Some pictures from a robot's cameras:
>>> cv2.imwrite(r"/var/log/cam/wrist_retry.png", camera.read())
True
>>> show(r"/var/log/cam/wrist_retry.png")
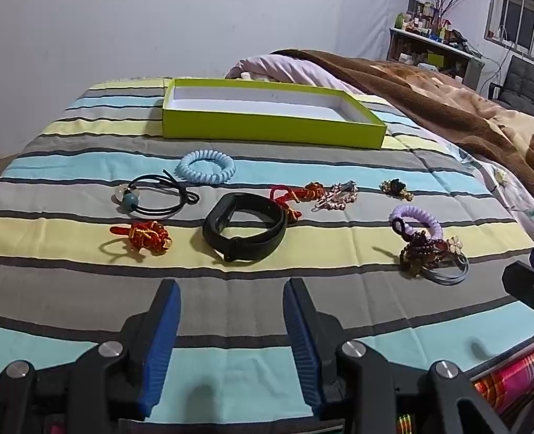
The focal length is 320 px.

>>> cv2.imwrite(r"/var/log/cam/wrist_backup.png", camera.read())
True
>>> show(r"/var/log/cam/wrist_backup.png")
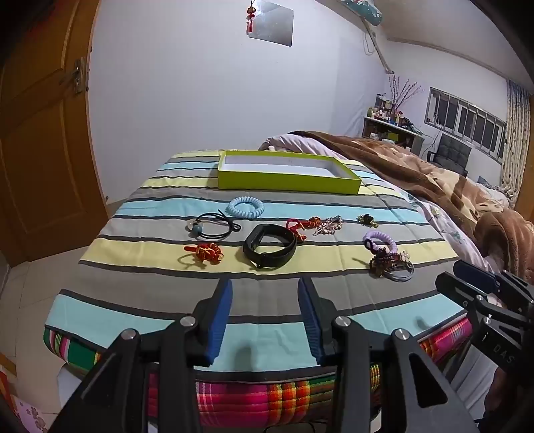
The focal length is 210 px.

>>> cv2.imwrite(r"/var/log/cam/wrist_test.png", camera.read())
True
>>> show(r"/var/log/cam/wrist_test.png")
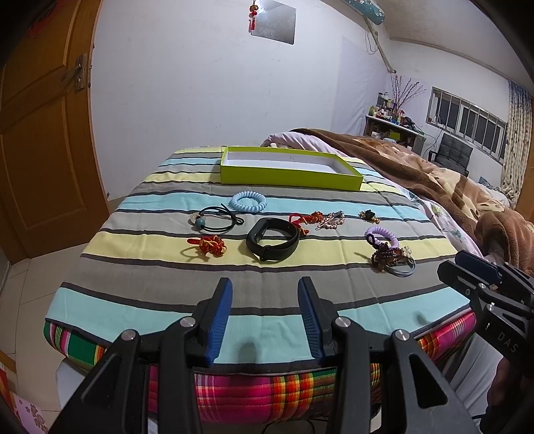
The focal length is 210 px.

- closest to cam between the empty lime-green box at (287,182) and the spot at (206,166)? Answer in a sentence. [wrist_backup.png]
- The empty lime-green box at (287,182) is closer to the camera.
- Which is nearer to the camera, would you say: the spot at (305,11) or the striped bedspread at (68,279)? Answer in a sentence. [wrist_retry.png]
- The striped bedspread at (68,279) is closer.
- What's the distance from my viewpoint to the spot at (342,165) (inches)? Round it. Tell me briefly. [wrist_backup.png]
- 18 inches or so.
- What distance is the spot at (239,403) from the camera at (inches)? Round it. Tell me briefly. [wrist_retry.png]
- Somewhere near 5 inches.
